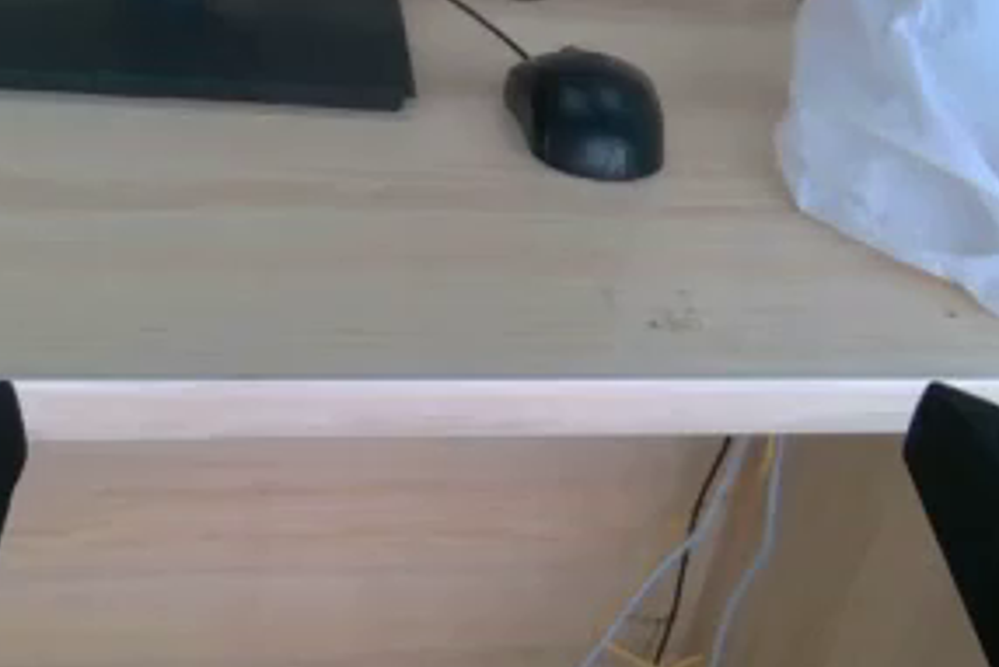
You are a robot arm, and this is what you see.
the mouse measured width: 5.7cm.
